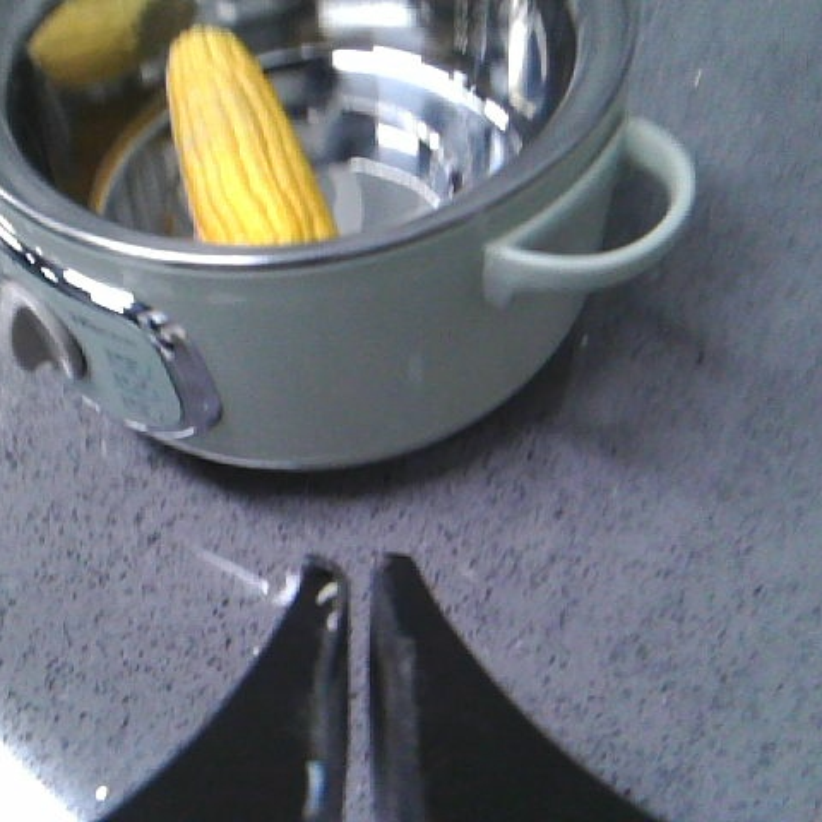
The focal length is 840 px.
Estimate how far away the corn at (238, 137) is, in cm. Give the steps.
Actual size ≈ 4.4 cm
Endpoints: (178, 154), (292, 123)
Apparent size = √((292 - 178)² + (154 - 123)²) = 118 px
Distance = focal length × actual size / apparent size = 840 × 4.4 / 118 = 31.3 cm
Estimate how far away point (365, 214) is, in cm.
39.2
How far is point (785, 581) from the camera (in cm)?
30.4
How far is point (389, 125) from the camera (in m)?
0.395
